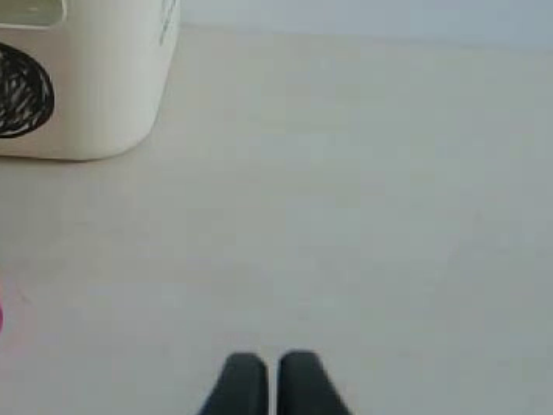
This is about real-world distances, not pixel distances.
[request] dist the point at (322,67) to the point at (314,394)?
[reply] Roughly 52.8 cm.
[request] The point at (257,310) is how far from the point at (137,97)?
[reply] Roughly 15.2 cm.
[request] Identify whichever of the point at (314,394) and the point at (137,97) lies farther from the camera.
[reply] The point at (137,97).
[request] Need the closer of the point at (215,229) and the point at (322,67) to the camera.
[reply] The point at (215,229).
